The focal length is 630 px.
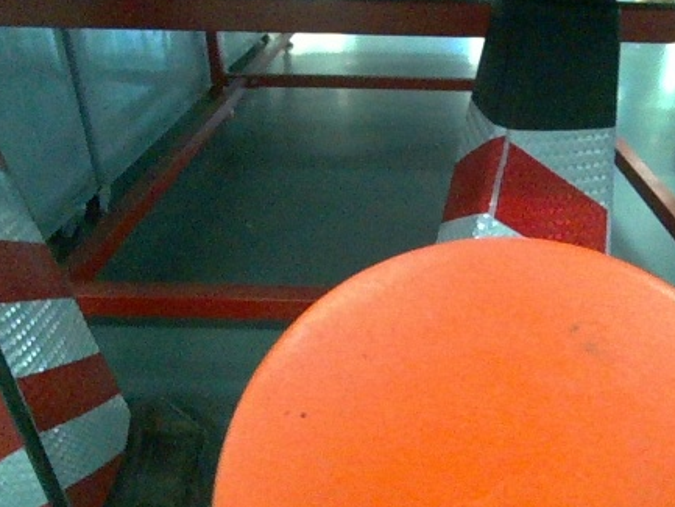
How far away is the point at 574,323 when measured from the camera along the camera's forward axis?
6.9cm

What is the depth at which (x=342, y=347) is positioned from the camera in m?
0.073

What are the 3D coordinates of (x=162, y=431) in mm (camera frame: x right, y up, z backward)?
(-230, -236, -850)

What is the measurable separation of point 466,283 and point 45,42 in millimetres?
1374

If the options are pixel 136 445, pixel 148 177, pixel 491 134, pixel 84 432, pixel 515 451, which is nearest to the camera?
pixel 515 451

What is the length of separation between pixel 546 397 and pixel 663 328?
1.6 cm

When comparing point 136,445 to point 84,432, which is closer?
point 84,432

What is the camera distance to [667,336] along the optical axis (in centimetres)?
6.8

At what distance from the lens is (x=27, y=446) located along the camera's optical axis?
0.598 m

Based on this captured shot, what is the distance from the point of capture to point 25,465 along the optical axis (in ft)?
1.978

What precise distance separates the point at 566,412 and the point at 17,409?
617mm

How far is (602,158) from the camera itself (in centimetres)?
52.8

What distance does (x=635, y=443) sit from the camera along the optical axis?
0.209 feet

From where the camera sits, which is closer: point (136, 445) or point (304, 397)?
point (304, 397)

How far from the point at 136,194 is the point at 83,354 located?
71.9 cm

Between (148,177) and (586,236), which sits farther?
(148,177)

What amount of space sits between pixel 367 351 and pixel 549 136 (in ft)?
1.610

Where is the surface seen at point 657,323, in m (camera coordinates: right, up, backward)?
(0.036, -0.008, -0.068)

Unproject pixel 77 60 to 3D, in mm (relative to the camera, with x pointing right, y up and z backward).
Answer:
(-532, 398, -1373)

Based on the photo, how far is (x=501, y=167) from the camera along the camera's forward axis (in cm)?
52.6

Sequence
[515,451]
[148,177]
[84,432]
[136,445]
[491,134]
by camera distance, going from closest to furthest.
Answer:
[515,451]
[491,134]
[84,432]
[136,445]
[148,177]

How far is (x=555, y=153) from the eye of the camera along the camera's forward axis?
0.522m
